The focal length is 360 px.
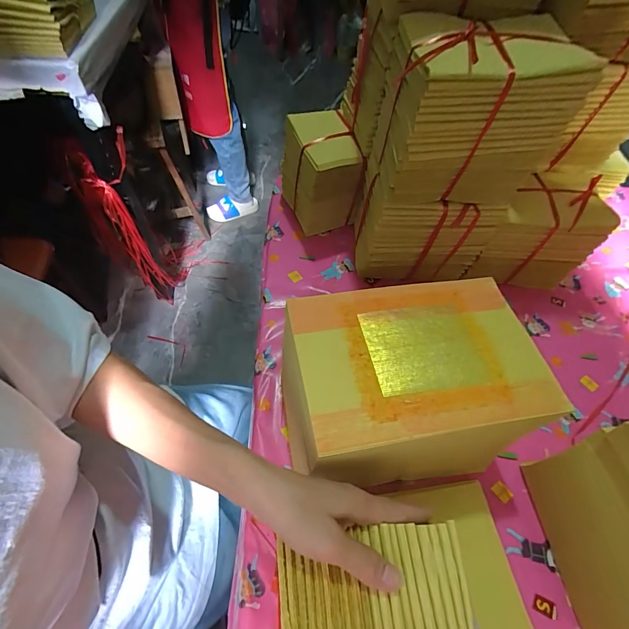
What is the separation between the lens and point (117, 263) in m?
1.387

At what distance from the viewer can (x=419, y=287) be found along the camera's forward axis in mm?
386

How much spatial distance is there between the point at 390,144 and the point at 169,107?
117.8 cm

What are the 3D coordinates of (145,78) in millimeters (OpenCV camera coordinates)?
(-548, -760, 1158)

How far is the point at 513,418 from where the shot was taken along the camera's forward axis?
312 millimetres

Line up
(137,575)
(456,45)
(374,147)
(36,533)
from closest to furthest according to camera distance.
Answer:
1. (36,533)
2. (456,45)
3. (137,575)
4. (374,147)

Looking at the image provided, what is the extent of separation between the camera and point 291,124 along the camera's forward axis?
21.57 inches

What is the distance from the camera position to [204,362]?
129.0cm

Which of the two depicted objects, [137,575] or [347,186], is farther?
[347,186]

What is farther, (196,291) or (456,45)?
(196,291)

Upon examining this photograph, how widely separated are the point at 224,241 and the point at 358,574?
5.012ft

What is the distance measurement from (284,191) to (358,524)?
54.9 centimetres

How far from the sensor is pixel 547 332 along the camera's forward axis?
552mm

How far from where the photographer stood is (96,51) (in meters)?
1.127

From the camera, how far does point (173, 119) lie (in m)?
1.324

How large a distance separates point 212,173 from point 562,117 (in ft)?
5.501

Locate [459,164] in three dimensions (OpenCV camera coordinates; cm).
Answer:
(15.5, -16.1, 39.6)

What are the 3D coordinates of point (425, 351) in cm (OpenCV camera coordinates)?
(10.5, 3.5, 34.2)

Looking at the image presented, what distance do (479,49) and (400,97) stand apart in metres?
0.083

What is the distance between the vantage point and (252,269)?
1.517 metres

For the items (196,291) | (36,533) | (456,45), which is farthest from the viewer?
(196,291)

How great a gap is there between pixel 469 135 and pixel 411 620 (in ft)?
1.375

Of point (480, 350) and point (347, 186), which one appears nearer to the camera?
point (480, 350)
